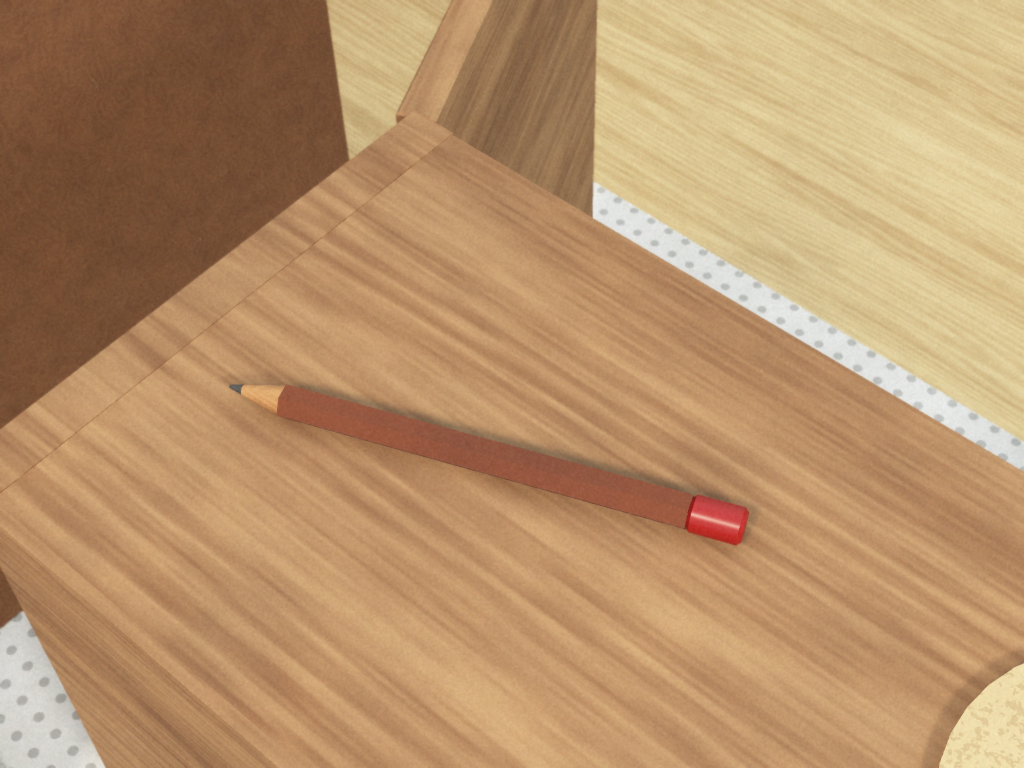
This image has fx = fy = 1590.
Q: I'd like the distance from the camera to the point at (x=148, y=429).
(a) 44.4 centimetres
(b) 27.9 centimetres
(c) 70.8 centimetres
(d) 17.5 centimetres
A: a
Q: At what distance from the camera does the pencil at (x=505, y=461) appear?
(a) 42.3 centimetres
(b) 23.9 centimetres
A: a
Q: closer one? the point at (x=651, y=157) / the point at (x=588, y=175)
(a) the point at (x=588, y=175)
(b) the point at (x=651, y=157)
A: a
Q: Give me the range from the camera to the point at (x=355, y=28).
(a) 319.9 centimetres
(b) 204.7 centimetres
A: b
